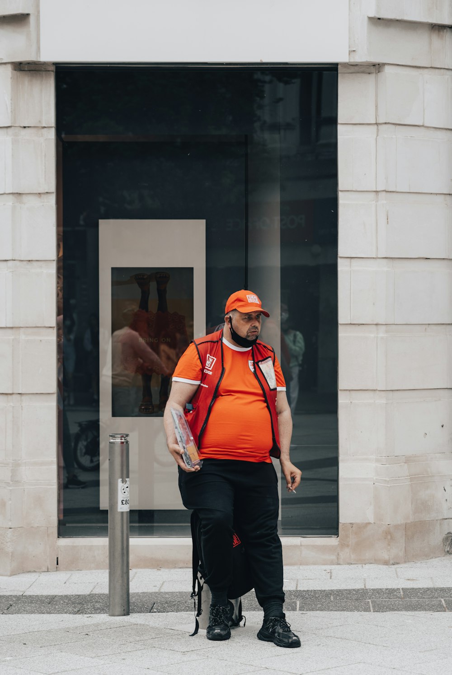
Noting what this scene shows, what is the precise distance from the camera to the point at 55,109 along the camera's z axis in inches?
537

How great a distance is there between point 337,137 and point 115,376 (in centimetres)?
270

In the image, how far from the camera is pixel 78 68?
13.6m

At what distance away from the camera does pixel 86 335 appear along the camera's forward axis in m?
14.0

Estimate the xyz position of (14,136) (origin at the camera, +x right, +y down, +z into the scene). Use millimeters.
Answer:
(-1667, -1590, 13391)

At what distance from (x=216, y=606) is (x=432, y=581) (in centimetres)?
302

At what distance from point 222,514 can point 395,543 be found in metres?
4.05

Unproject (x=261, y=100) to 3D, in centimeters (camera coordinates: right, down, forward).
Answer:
(29, -195, 1396)

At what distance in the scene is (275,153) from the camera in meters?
14.2

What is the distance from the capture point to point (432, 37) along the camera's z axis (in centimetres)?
1376

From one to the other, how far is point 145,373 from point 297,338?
4.29 ft

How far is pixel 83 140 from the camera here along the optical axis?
45.9 ft

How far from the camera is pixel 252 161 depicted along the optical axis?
14.2m

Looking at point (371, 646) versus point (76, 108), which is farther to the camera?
point (76, 108)

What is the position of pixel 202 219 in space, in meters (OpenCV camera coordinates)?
(-0.20, -0.98, 14.17)

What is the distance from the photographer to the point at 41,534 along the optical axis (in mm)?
13234

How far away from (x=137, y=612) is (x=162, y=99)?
4812 millimetres

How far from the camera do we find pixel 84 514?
1377 cm

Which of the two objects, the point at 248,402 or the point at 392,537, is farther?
the point at 392,537

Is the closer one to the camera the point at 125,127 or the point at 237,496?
the point at 237,496

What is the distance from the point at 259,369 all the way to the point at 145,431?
439cm
